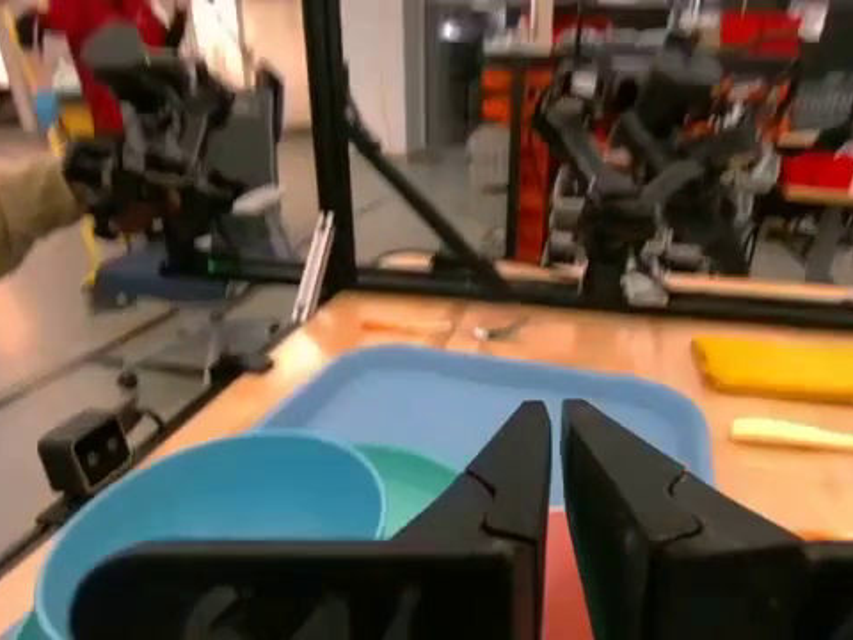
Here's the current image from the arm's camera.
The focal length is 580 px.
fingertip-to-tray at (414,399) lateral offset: left: 85 millimeters
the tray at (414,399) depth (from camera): 535 millimeters
